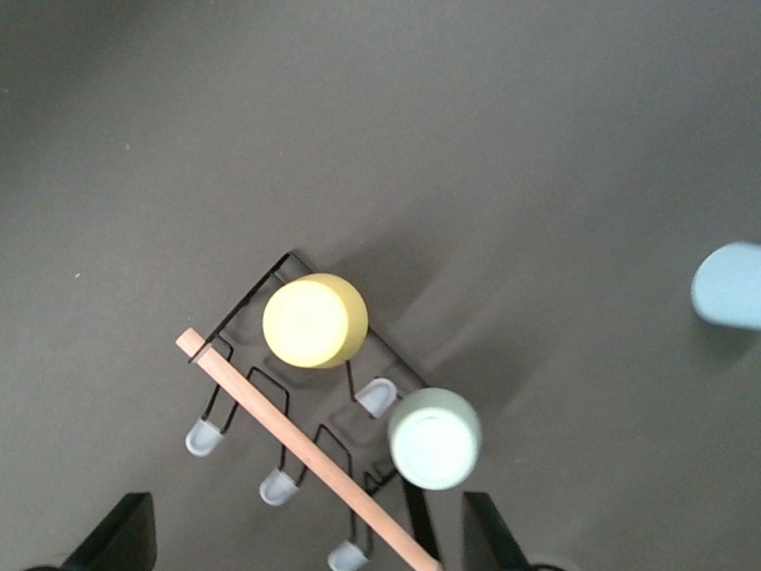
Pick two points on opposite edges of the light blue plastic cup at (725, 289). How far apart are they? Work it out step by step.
Actual size ≈ 7.4 cm
Edge pixels: (725, 245), (725, 326)
Size in pixels = 326 - 245 = 81 px
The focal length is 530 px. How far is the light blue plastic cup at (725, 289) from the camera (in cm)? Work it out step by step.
Depth = focal length × actual size / size in pixels = 530 × 7.4 / 81 = 48.4 cm
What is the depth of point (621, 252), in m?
0.484
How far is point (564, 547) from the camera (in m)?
0.543
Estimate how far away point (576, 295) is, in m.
0.492
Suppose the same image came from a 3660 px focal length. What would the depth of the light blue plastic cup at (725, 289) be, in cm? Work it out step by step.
Depth = focal length × actual size / size in pixels = 3660 × 7.4 / 81 = 334.4 cm
